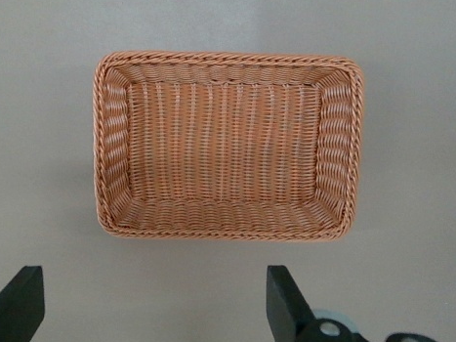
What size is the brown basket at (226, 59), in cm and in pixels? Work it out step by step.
Actual size ≈ 34.0 cm
Edge pixels: (93, 142), (360, 149)
Size in the image = √((360 − 93)² + (149 − 142)²) = 267 px
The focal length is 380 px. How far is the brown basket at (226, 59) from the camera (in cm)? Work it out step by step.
Depth = focal length × actual size / size in the image = 380 × 34.0 / 267 = 48.4 cm
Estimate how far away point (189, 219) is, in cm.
51.8
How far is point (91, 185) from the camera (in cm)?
55.5
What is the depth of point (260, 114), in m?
0.537
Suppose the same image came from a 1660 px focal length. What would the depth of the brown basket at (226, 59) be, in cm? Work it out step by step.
Depth = focal length × actual size / size in the image = 1660 × 34.0 / 267 = 211.4 cm
